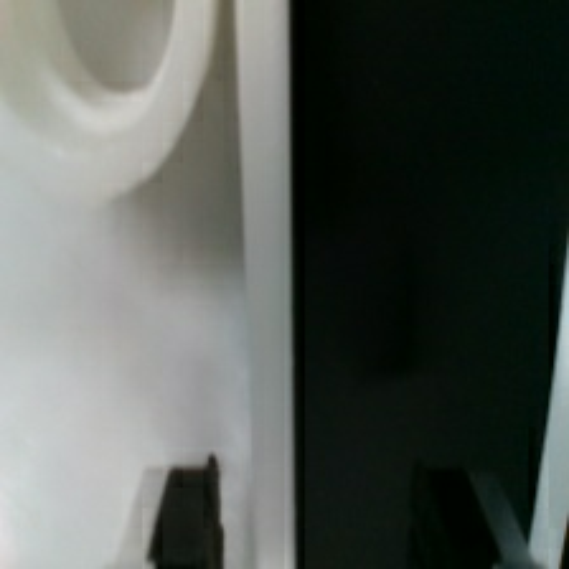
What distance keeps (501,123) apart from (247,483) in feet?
0.250

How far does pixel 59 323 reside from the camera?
0.086 m

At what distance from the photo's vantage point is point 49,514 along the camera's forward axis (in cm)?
9.5

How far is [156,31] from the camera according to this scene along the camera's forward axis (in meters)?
0.077

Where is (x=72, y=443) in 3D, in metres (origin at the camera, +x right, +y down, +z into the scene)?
(-0.049, 0.021, 0.092)

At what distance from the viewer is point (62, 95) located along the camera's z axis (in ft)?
0.243

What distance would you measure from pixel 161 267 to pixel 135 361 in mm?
14

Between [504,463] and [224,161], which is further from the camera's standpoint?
[504,463]

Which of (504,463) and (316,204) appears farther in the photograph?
(504,463)

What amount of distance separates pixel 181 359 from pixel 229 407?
0.013 meters

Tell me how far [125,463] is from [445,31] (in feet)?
0.295

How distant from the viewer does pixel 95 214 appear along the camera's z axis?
0.083 meters

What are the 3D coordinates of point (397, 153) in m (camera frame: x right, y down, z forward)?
(0.024, -0.016, 0.089)

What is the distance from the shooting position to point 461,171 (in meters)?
0.091

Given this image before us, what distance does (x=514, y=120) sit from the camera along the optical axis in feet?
0.296

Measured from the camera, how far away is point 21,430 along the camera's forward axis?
0.295ft

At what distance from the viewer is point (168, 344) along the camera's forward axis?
9.0 cm

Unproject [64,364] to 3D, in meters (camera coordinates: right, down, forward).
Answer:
(-0.049, 0.010, 0.088)

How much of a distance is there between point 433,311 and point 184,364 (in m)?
0.060

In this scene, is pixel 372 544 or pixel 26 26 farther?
pixel 372 544
